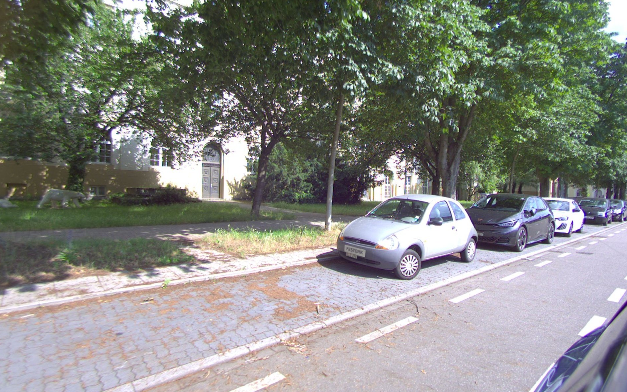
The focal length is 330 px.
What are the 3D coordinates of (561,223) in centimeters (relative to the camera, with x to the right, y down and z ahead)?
(943, 102, 1263)

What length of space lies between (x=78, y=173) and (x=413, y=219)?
62.8 feet

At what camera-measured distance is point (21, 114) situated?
12442 mm

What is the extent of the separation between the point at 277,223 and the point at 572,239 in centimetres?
1046

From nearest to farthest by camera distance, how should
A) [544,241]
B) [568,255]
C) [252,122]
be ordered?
[568,255], [544,241], [252,122]

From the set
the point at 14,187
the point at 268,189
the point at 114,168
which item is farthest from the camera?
the point at 268,189

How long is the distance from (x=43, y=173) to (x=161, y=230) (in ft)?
53.8

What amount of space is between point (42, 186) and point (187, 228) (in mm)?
16199

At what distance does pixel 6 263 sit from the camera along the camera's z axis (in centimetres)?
475

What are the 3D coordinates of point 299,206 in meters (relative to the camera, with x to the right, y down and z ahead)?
(-0.92, 0.63, 21.07)

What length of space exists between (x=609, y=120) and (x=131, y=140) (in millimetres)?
34571

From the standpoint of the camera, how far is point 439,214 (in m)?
6.98

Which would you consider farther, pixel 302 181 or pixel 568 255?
pixel 302 181

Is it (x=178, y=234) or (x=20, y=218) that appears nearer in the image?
(x=178, y=234)

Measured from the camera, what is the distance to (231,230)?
9.20m

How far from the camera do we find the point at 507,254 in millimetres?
8341

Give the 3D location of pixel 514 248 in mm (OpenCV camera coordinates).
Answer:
(5540, 1407, 9165)

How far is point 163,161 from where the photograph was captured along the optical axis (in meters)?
27.4

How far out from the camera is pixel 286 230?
967 centimetres

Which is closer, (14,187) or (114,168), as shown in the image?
(14,187)

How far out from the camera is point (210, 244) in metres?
7.40

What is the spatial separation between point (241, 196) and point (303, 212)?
1176 cm

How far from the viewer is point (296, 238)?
8459 mm
